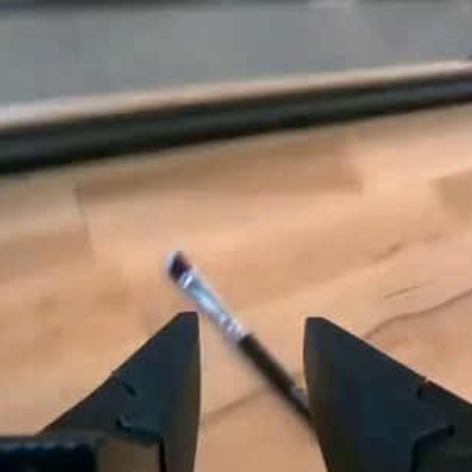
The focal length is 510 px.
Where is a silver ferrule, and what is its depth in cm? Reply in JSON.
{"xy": [193, 284], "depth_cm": 24.2}
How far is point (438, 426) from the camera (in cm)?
6.2
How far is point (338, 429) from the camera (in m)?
0.084
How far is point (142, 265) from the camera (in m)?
0.239
